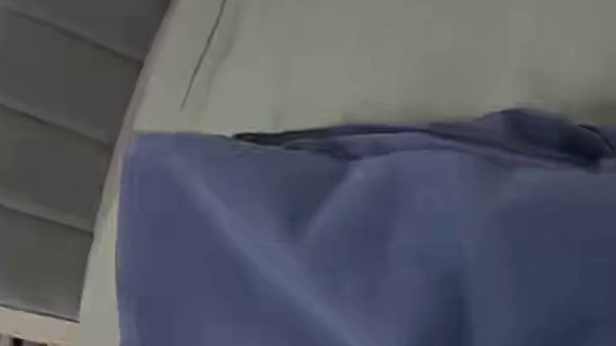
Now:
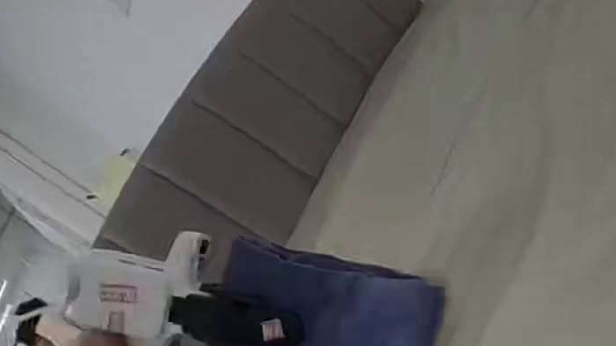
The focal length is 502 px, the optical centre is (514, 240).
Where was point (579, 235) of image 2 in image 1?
[315, 49]
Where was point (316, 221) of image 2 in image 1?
[141, 109]
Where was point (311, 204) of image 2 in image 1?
[141, 92]
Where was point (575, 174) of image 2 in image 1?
out of view
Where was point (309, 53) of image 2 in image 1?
out of view
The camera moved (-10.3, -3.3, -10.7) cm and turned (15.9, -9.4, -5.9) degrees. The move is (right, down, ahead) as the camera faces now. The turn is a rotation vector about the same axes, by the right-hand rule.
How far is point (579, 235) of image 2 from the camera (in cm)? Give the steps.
Same point in image 1: (315, 49)
Lens distortion: too large to triangulate
Depth by eye ≈ 37.6 cm
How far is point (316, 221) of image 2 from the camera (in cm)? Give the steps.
Same point in image 1: (141, 109)
Lens distortion: too large to triangulate
Depth by eye ≈ 89.0 cm
